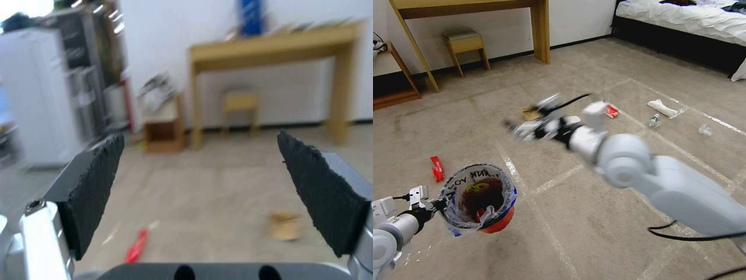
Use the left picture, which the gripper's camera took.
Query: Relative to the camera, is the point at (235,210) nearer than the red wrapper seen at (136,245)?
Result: No
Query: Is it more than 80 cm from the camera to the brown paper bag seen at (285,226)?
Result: Yes
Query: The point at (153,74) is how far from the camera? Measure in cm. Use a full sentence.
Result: In camera coordinates, the point at (153,74) has a depth of 229.9 cm.
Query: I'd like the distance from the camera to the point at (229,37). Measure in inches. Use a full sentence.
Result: From the lens, the point at (229,37) is about 69.5 in away.
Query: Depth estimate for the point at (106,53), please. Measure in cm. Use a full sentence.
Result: Relative to the camera, the point at (106,53) sits at a depth of 296.1 cm.
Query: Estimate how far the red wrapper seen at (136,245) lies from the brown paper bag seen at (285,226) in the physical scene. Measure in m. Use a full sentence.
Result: The distance from the brown paper bag seen at (285,226) to the red wrapper seen at (136,245) is 0.813 m.
